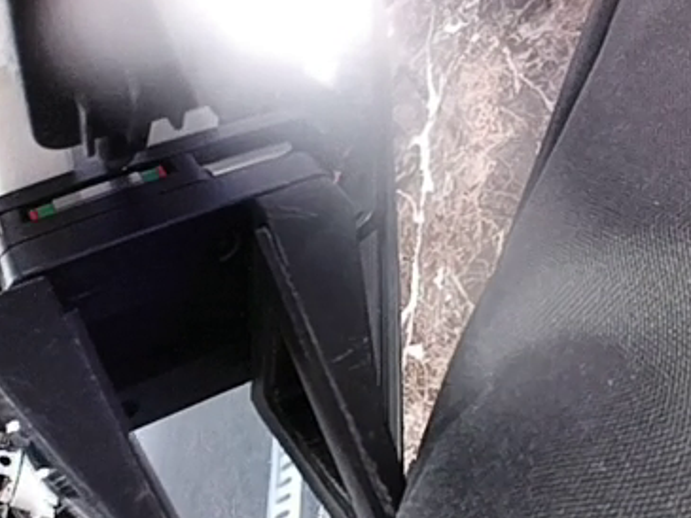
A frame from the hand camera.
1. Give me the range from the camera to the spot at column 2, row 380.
Depth: 9.9 cm.
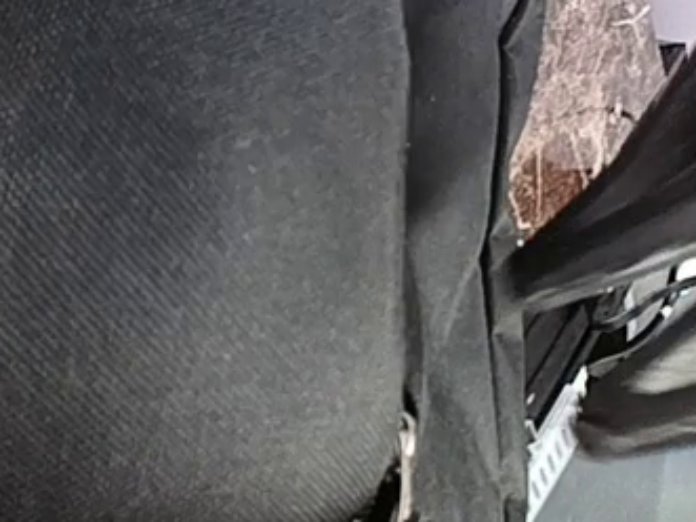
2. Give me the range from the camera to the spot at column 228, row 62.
Depth: 9.7 cm.
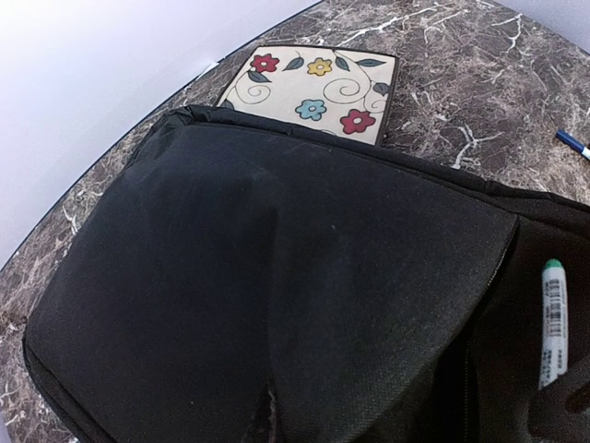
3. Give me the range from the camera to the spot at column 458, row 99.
Depth: 33.0 cm.
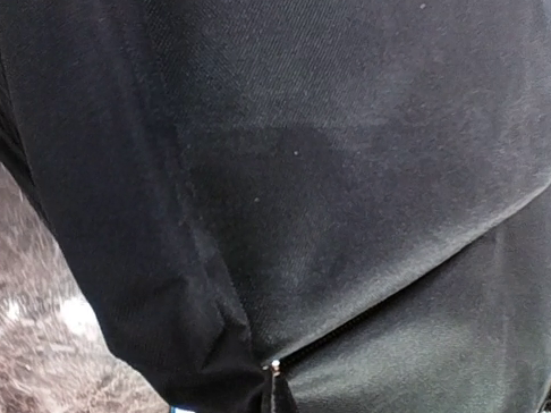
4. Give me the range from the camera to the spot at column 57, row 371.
Depth: 17.1 cm.
